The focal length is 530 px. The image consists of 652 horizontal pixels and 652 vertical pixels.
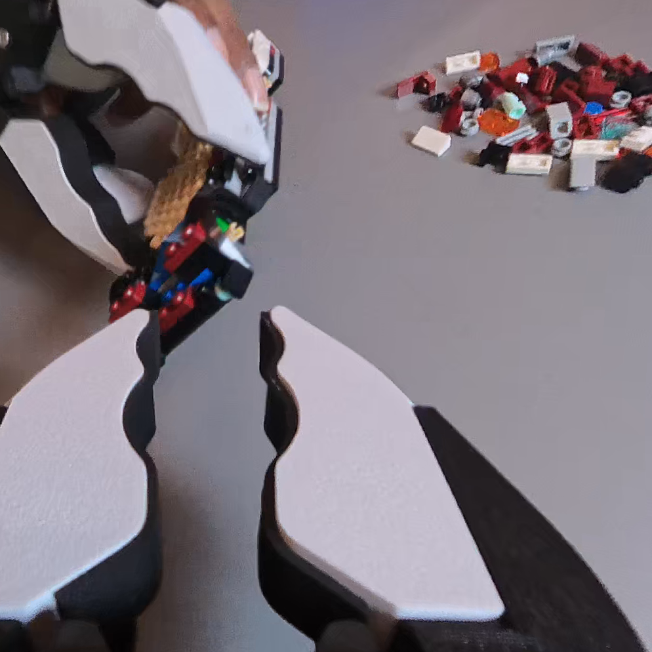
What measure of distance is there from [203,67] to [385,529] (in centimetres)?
14.9

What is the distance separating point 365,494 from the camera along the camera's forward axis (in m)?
0.079

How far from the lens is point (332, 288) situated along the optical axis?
0.781 feet

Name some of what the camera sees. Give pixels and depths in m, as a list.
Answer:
- model (195, 257): 0.147 m
- grey table (536, 401): 0.202 m

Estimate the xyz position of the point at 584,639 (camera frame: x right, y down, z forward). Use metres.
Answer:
(0.028, 0.036, 0.066)

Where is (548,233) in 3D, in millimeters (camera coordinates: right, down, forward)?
(84, -36, 240)

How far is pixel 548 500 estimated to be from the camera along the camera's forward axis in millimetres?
184

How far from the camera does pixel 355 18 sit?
0.345 m

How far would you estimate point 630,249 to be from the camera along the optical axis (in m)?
0.231

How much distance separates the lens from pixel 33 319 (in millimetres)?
250

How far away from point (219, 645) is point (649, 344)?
0.582 feet

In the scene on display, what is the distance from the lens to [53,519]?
0.066 m

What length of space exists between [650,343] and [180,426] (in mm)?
171

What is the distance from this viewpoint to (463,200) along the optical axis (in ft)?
0.838
